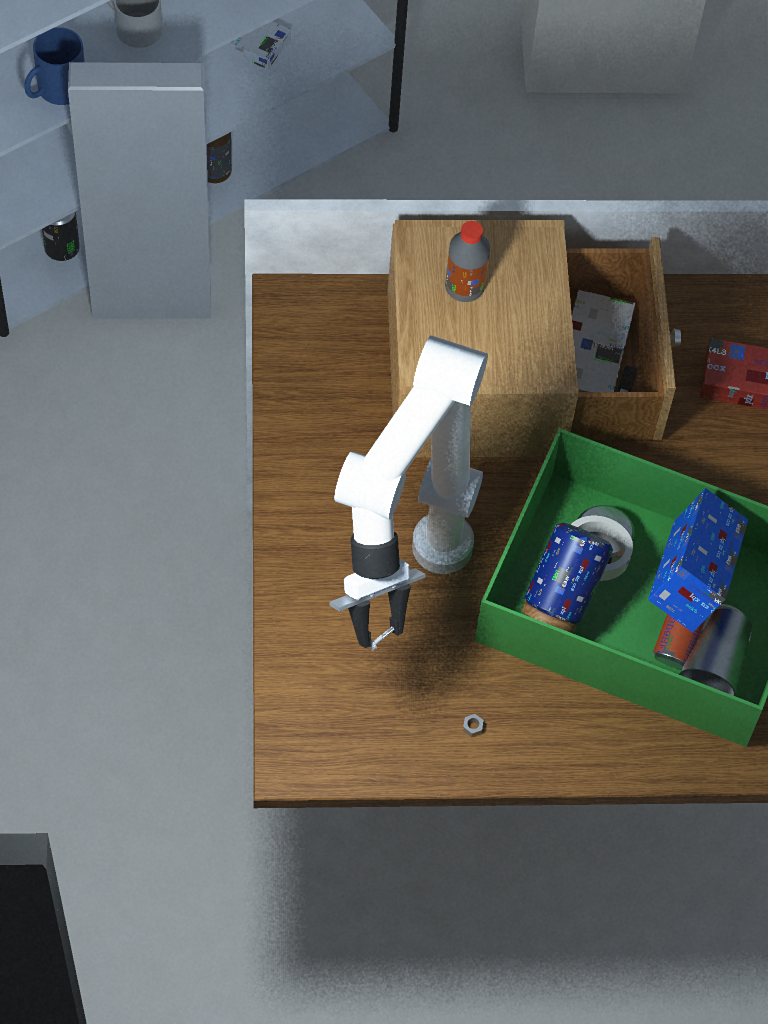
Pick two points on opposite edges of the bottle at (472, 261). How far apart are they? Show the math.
Real span ~ 5.4 cm
Edges: (448, 259), (487, 263)
Apparent span = sqrt((487 - 448)**2 + (263 - 259)**2) = 39 px
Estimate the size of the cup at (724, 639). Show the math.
Real span ~ 11.0 cm
Edges: (707, 685), (735, 611)
Apparent span = sqrt((735 - 707)**2 + (685 - 611)**2) = 79 px
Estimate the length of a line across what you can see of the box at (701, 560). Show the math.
Real span ~ 10.1 cm
Edges: (665, 549), (733, 571)
Apparent span = sqrt((733 - 665)**2 + (571 - 549)**2) = 71 px
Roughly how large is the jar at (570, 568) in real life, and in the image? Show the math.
Real span ~ 13.4 cm
Edges: (547, 622), (587, 531)
Apparent span = sqrt((587 - 547)**2 + (622 - 531)**2) = 99 px
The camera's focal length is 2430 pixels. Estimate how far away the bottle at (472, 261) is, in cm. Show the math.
Distance = focal length * real span / apparent span = 2430 * 5.4 / 39 = 336.5 cm
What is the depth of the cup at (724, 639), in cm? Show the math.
Distance = focal length * real span / apparent span = 2430 * 11.0 / 79 = 338.4 cm
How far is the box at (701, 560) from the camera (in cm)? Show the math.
Distance = focal length * real span / apparent span = 2430 * 10.1 / 71 = 345.7 cm
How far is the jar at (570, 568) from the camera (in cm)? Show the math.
Distance = focal length * real span / apparent span = 2430 * 13.4 / 99 = 328.9 cm
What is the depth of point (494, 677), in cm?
335.7
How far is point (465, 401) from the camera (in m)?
2.885
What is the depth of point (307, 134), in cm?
473.2
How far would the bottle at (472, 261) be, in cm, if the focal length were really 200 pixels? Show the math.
Distance = focal length * real span / apparent span = 200 * 5.4 / 39 = 27.7 cm
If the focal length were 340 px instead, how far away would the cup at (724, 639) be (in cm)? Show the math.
Distance = focal length * real span / apparent span = 340 * 11.0 / 79 = 47.3 cm
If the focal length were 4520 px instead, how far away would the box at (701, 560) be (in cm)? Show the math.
Distance = focal length * real span / apparent span = 4520 * 10.1 / 71 = 643.0 cm
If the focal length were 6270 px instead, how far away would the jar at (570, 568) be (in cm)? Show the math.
Distance = focal length * real span / apparent span = 6270 * 13.4 / 99 = 848.7 cm
